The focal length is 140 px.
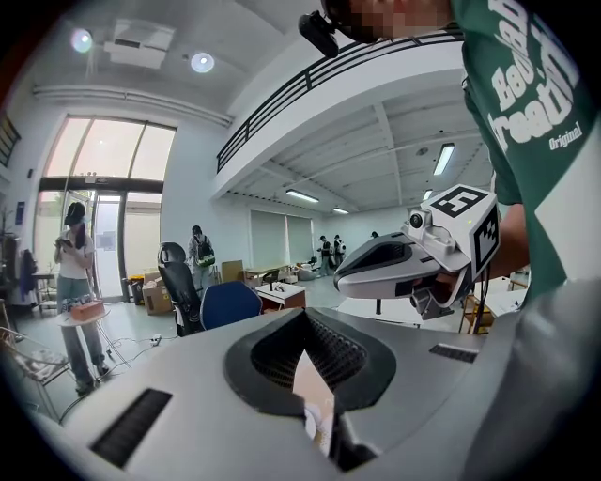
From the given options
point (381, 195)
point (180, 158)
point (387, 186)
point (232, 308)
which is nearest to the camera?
point (232, 308)

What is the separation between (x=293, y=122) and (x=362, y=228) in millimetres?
5149

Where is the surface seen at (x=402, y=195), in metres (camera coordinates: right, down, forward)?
(3.552, -1.571, 4.314)

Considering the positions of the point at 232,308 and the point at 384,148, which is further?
the point at 384,148

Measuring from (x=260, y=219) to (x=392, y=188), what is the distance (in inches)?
166.37

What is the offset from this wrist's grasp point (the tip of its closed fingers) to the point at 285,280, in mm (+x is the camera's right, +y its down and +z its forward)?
(-579, 1286, 4462)

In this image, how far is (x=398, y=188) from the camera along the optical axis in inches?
130.31

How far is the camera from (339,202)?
462.8 cm

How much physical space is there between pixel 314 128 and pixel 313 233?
4.813 metres

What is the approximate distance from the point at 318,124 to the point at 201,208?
3206 mm

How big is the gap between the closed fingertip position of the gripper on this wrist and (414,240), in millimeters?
139

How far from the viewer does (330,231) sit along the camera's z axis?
6.456 meters

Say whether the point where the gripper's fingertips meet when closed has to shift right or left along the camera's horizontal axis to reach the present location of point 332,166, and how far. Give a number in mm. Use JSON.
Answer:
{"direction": "right", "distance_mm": 598}

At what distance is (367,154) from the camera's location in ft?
7.148

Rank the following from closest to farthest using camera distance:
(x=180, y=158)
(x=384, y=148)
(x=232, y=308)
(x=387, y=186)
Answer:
(x=232, y=308)
(x=384, y=148)
(x=180, y=158)
(x=387, y=186)

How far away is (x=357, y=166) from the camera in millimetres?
2680

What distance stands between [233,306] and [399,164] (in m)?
3.671

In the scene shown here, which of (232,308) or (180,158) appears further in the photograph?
(180,158)

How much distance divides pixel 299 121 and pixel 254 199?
329.2 centimetres

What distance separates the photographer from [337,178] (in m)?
3.281

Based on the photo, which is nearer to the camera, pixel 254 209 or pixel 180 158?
pixel 180 158

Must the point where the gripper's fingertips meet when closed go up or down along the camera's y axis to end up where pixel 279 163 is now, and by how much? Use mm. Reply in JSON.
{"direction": "up", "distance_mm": 1489}

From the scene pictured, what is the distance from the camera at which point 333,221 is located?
6376mm

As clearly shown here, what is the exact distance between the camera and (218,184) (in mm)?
2764

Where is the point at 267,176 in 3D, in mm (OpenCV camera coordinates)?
(-774, -1412, 2927)

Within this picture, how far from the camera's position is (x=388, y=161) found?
237.8 cm

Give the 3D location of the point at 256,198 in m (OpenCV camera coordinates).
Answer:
(-1.457, -1.328, 4.338)
